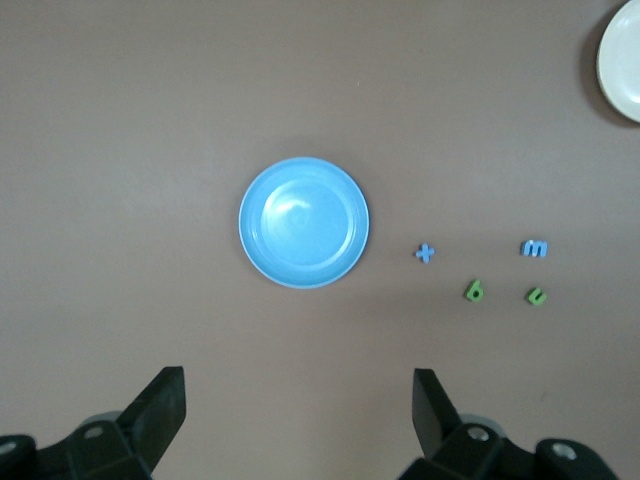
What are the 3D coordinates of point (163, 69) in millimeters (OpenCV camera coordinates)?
(-248, -272, 598)

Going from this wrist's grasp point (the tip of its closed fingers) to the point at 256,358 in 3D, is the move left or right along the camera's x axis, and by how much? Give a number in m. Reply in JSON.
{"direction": "left", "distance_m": 0.099}

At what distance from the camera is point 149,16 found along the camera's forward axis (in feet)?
1.941

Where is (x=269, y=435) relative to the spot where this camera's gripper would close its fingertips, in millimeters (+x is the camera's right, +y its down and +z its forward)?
(-80, 259, 483)

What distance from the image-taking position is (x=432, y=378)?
0.454 feet

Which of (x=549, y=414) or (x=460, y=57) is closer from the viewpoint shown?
(x=460, y=57)

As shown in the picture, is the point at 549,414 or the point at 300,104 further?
the point at 549,414

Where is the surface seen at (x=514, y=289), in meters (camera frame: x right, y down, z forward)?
(0.315, 0.074, 0.634)

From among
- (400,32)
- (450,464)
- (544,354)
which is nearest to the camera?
(450,464)

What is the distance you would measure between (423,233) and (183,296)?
1.314 feet

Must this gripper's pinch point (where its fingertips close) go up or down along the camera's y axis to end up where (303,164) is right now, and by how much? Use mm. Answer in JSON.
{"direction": "up", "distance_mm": 184}

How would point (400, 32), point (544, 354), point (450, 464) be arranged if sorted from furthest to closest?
point (544, 354) > point (400, 32) > point (450, 464)

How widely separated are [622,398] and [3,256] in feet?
3.440

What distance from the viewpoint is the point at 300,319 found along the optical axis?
0.632m

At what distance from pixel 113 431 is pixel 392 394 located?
601mm

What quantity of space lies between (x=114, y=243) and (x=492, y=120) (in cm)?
63.4

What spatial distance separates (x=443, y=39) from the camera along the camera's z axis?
1.976 feet

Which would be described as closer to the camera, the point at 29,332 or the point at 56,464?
the point at 56,464

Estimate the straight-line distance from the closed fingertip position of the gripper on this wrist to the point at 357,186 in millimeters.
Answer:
455

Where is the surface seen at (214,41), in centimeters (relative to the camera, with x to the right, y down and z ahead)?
(-16.8, -31.4, 59.6)

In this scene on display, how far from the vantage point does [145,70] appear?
0.597m

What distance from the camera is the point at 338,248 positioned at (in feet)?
2.026

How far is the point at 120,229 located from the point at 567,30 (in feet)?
2.540

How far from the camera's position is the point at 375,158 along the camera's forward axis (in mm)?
614

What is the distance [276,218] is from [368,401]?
1.114 feet

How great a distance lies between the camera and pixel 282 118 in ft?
1.990

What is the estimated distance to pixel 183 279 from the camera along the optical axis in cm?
62.3
